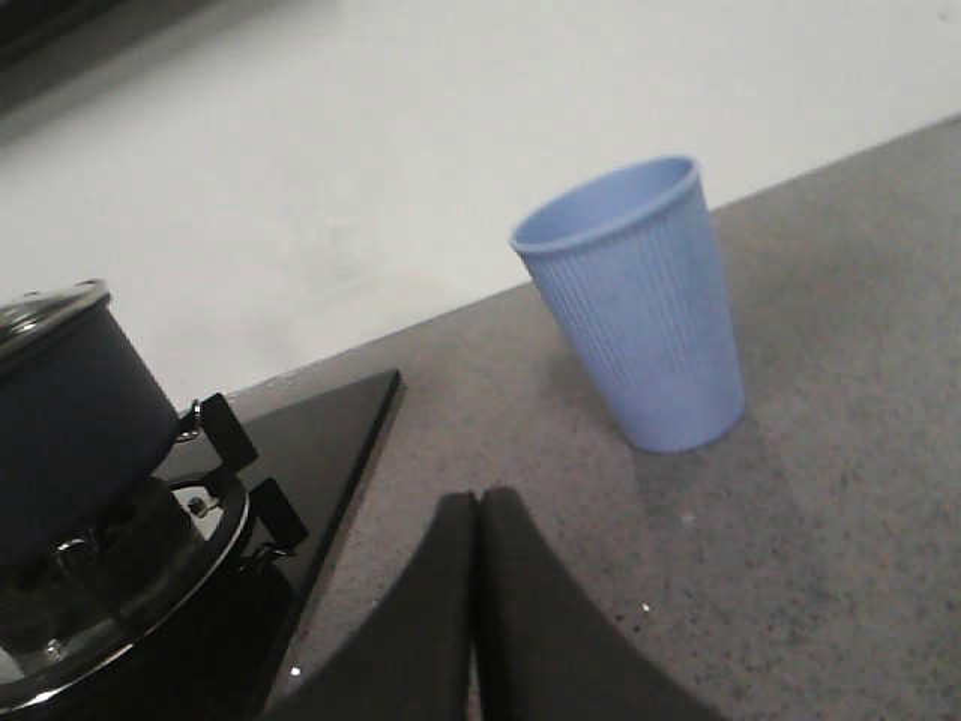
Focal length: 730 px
> Quick one: is the pale blue ribbed cup under 20 centimetres wide?
[A] Yes
[B] No
[A] Yes
> Check the length of the pale blue ribbed cup.
[A] 25 centimetres
[B] 9 centimetres
[C] 18 centimetres
[D] 13 centimetres
[D] 13 centimetres
